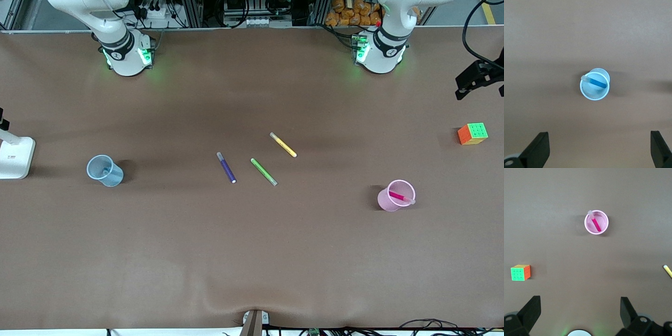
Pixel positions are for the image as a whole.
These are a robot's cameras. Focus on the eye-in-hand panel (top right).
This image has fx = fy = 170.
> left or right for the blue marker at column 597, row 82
left
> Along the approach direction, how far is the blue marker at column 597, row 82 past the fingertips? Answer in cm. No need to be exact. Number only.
42
